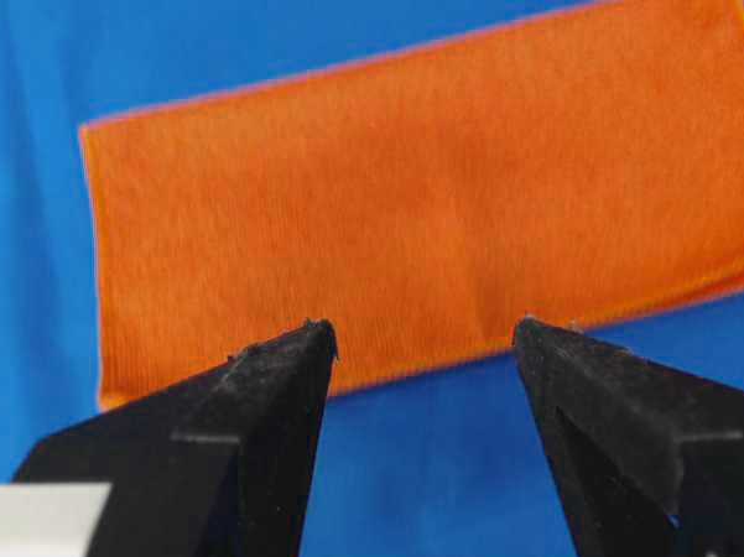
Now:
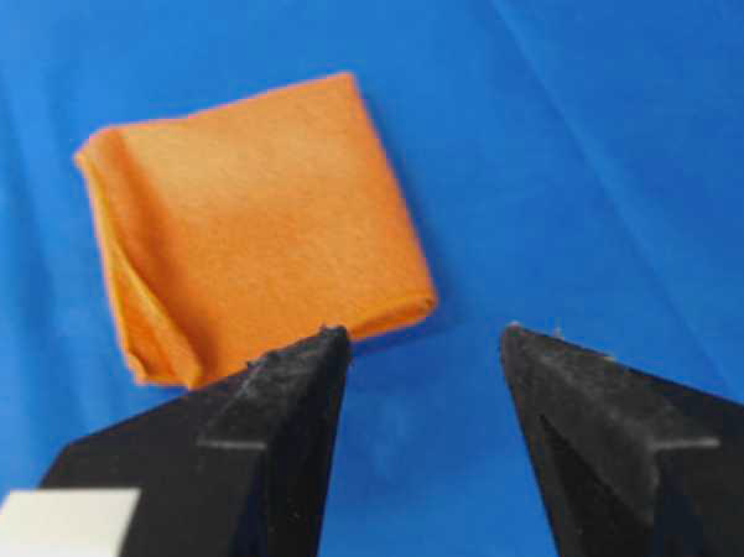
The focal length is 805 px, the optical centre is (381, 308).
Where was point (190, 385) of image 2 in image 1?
hidden
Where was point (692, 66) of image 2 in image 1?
out of view
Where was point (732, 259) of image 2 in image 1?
out of view
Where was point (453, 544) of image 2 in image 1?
out of view
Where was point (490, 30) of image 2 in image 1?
out of view
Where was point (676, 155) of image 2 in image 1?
out of view
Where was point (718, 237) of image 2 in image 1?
out of view
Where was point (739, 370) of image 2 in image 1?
out of view
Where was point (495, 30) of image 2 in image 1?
out of view
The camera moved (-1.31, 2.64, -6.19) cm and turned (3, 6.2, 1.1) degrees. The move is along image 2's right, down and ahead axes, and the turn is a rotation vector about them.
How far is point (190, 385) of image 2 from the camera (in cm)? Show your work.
In image 1: hidden, so can't triangulate
Estimated depth ~ 33.2 cm
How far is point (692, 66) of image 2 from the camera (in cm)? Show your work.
In image 1: out of view, so can't triangulate
Estimated depth ~ 43.1 cm
